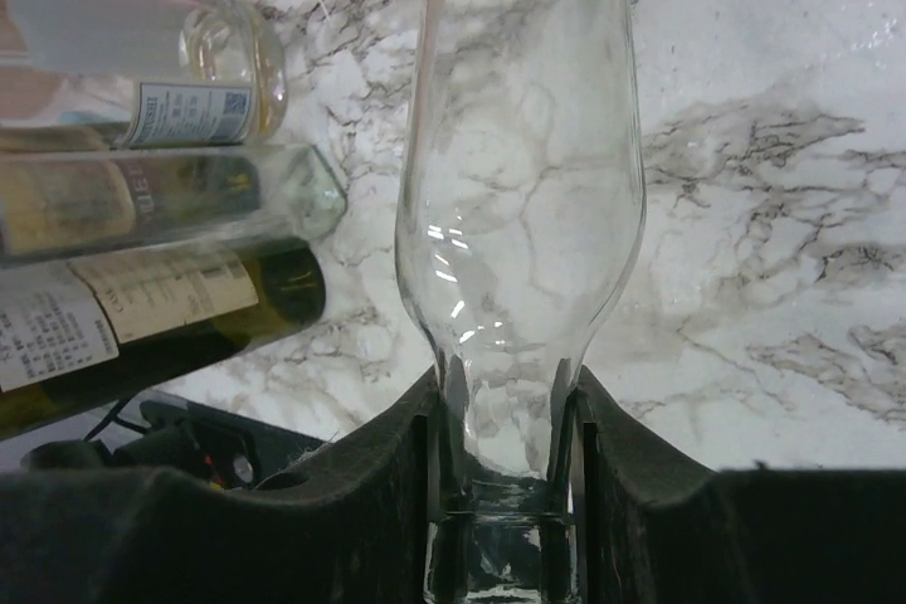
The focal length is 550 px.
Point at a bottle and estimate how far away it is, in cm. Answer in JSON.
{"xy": [117, 320], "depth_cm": 27.4}
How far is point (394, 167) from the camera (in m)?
0.319
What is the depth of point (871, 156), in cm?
20.0
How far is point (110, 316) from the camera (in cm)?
27.1
